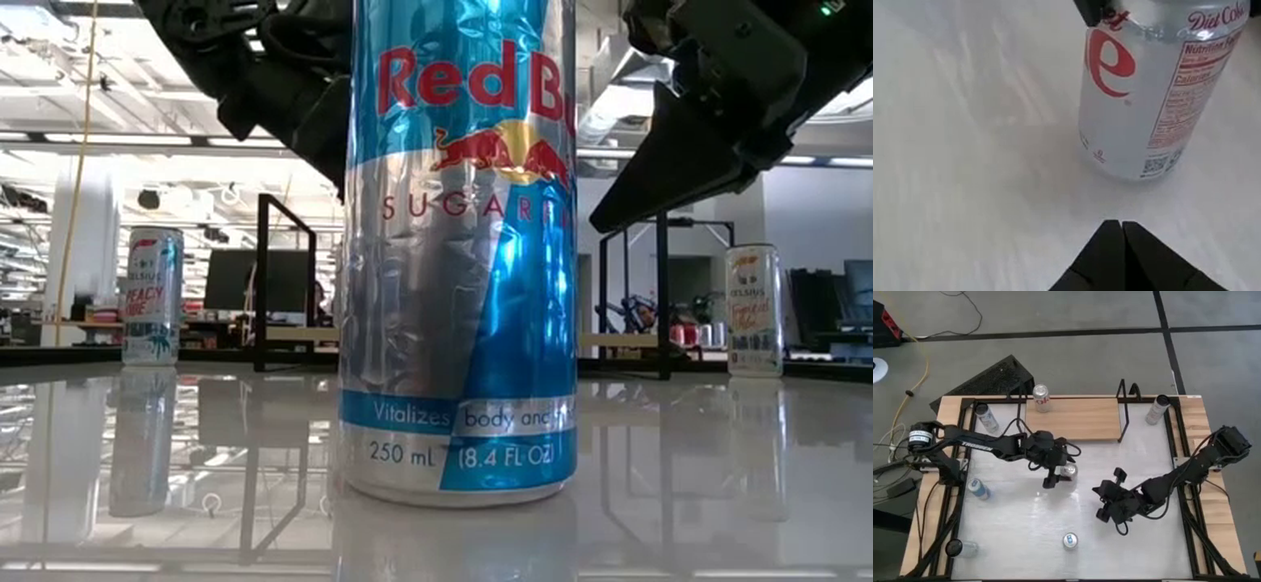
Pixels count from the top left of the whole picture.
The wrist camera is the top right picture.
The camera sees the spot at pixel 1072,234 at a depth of 0.218 m.
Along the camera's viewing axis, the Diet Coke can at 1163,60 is 0.148 m out.
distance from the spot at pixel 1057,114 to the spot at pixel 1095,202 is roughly 0.071 m
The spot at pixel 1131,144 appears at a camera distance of 0.193 m.
